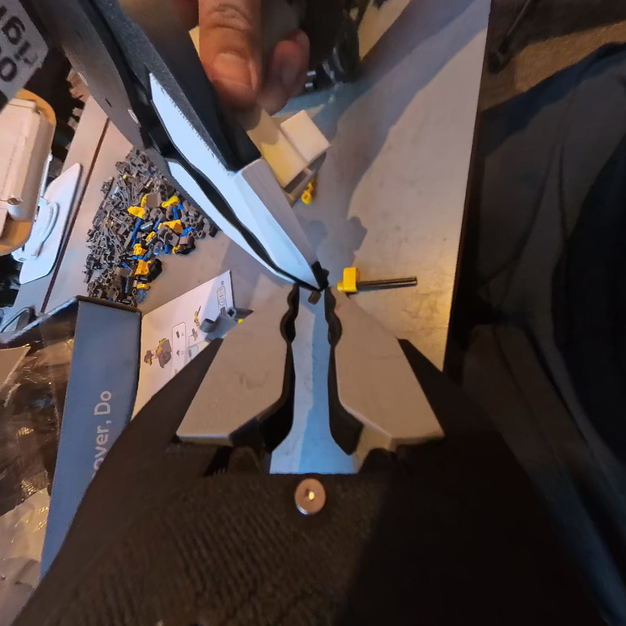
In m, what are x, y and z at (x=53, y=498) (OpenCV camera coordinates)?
(-0.181, 0.130, 0.183)

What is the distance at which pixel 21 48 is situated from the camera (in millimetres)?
107

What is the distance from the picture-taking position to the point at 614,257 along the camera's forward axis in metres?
0.138

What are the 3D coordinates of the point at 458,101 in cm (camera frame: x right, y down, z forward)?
(8.9, -12.9, 16.0)

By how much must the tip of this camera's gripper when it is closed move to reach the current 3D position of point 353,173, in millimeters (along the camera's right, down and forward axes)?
(29, -85, 35)

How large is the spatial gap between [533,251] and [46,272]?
2.238 feet

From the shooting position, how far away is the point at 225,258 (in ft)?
0.775

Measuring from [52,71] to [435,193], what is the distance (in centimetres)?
226.5

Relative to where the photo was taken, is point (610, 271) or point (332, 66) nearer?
point (610, 271)

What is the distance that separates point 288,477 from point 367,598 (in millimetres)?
21

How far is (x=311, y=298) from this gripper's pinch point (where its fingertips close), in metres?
0.011

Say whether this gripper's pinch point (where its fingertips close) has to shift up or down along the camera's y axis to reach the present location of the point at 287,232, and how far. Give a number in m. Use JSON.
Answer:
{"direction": "up", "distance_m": 0.020}

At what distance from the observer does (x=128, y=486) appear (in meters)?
0.055

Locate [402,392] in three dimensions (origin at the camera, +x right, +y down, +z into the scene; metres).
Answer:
(0.026, 0.023, 0.075)

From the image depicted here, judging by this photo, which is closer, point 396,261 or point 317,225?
point 396,261

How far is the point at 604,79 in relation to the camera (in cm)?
19.7

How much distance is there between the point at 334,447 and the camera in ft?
0.500

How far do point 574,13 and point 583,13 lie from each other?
22 millimetres

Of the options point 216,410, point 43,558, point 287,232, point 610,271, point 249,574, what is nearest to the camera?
point 249,574

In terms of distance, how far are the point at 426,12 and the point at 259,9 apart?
0.527 feet

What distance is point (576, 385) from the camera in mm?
170

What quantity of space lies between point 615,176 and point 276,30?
19.4cm

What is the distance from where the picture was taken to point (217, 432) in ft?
0.212

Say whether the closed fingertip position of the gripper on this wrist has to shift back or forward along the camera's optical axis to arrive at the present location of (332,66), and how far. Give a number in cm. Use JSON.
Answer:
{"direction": "forward", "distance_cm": 3.7}

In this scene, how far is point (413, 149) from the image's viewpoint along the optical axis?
6.62 inches

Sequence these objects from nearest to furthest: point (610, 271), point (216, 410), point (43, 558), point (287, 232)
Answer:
point (216, 410)
point (287, 232)
point (610, 271)
point (43, 558)
